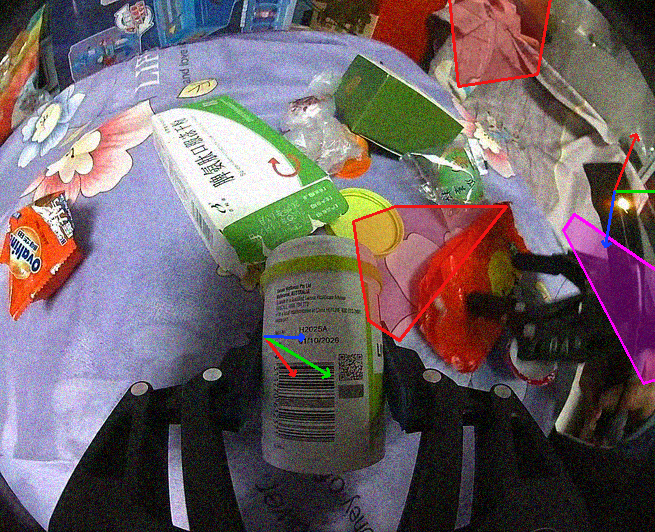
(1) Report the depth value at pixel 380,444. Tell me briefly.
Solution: Roughly 7.2 centimeters.
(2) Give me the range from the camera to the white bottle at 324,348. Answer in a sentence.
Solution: It's 7.8 centimeters away.
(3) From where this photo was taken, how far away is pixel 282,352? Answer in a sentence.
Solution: It's about 8.2 centimeters away.
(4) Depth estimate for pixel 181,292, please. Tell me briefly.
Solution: About 12.2 centimeters.
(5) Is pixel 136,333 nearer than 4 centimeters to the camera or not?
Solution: No.
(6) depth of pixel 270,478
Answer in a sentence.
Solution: I'd say 8.6 centimeters.
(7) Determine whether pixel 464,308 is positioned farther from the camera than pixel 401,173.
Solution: No.
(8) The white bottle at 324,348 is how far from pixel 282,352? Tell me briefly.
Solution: Around 1.5 centimeters.
